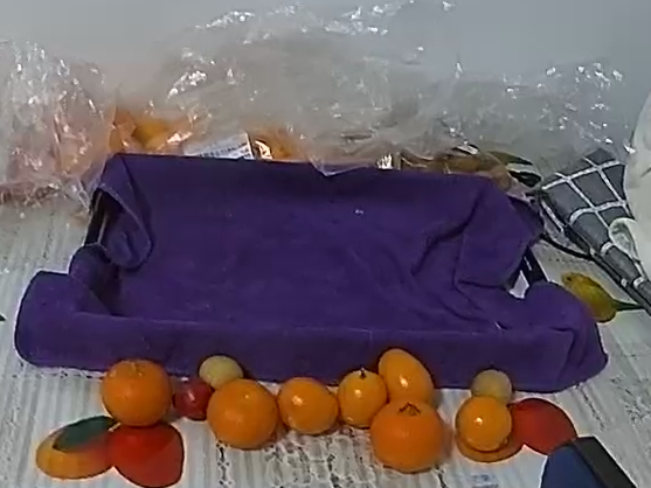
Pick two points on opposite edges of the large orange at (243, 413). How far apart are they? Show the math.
Actual size ≈ 3.9 cm
Opposite edges: (208, 403), (277, 423)
Apparent size = √((277 - 208)² + (423 - 403)²) = 72 px
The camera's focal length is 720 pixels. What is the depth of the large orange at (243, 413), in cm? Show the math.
Depth = focal length · actual size / apparent size = 720 · 3.9 / 72 = 39.0 cm
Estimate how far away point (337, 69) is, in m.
0.63
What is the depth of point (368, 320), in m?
0.48
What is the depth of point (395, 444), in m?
0.38
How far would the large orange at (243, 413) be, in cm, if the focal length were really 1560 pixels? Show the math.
Depth = focal length · actual size / apparent size = 1560 · 3.9 / 72 = 84.5 cm
